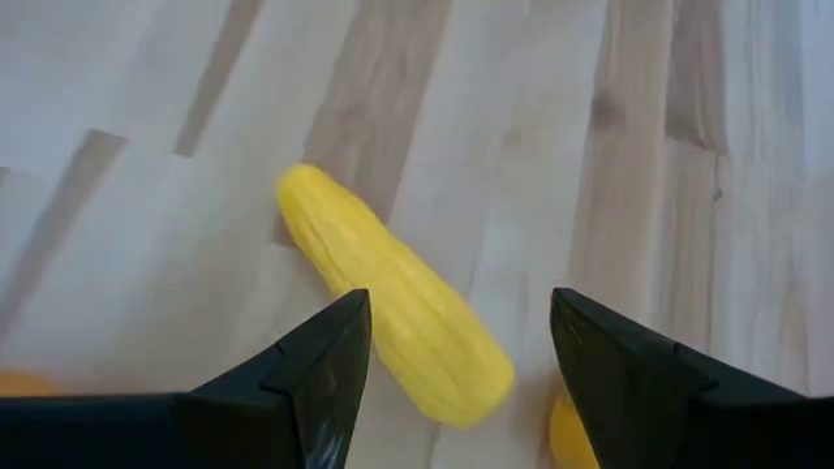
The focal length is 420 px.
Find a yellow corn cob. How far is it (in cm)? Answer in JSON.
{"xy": [447, 362], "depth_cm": 14.5}
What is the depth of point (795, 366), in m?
0.205
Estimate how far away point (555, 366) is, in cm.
18.6
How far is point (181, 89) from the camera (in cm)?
19.2
